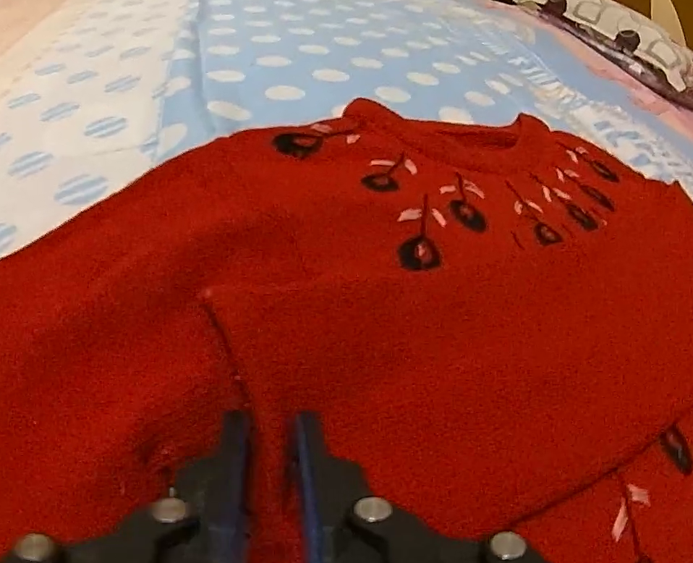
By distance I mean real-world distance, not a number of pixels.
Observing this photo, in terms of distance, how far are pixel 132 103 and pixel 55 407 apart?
241mm

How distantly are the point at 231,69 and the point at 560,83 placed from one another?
0.424 metres

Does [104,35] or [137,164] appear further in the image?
[104,35]

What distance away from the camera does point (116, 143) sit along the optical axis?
23.9 cm

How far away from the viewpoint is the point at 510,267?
0.665 feet

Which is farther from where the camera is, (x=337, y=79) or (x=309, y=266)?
(x=337, y=79)

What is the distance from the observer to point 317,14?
0.515 metres

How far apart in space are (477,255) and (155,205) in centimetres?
15.5

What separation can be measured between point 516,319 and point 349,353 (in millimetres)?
79

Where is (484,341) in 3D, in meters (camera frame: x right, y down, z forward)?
(0.054, 0.022, 0.165)

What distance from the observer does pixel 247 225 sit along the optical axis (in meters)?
0.185

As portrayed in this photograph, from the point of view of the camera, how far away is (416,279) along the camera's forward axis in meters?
0.180

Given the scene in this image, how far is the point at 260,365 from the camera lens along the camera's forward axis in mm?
133

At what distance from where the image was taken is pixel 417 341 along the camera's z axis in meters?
0.157

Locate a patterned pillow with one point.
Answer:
[626,37]

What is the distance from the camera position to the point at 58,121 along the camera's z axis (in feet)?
0.825

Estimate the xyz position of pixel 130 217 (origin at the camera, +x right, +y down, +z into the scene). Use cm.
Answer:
(-9.8, -3.1, 18.5)

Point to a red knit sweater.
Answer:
(351, 326)

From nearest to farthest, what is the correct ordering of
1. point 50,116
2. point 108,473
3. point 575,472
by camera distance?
point 108,473
point 575,472
point 50,116
